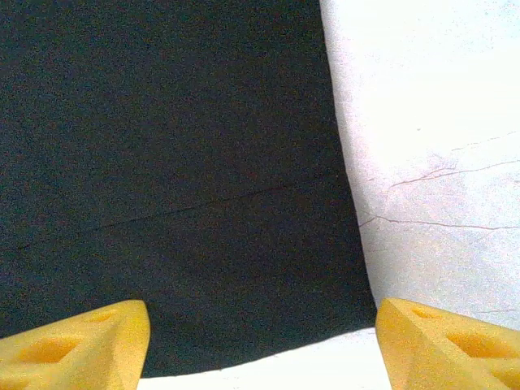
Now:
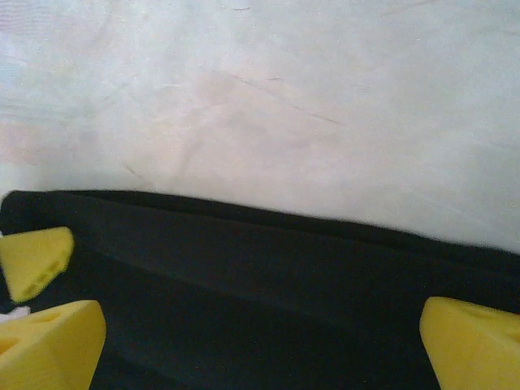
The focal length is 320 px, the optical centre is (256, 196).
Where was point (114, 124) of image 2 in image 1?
out of view
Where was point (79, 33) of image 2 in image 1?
out of view
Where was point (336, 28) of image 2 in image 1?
out of view
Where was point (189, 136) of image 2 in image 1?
out of view
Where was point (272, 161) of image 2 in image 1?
out of view
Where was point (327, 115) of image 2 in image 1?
out of view
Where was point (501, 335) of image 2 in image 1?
on the gripper
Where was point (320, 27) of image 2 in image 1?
out of view
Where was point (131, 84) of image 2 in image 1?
out of view
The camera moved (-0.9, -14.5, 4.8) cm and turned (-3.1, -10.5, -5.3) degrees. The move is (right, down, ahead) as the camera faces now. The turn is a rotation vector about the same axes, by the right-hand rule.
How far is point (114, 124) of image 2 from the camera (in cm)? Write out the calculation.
Match in image 1: out of view, so can't triangulate
Depth by eye ≈ 22.3 cm
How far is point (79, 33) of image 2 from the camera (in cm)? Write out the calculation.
Match in image 1: out of view, so can't triangulate
Depth by eye ≈ 25.1 cm
